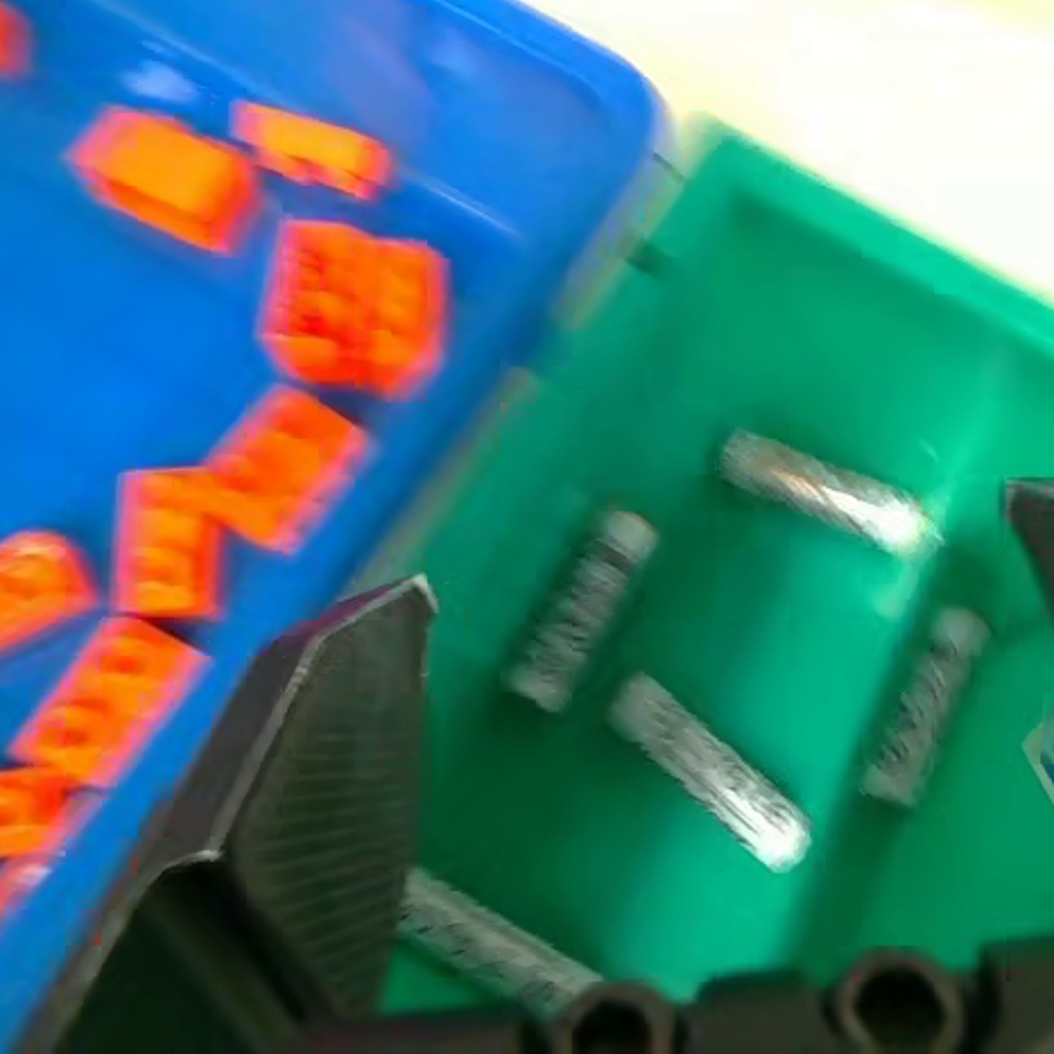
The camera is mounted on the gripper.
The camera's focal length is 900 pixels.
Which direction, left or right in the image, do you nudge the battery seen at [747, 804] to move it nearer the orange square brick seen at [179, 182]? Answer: left
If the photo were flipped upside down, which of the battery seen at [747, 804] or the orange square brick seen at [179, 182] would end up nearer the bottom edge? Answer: the orange square brick
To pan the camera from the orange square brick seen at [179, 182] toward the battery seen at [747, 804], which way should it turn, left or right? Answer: right
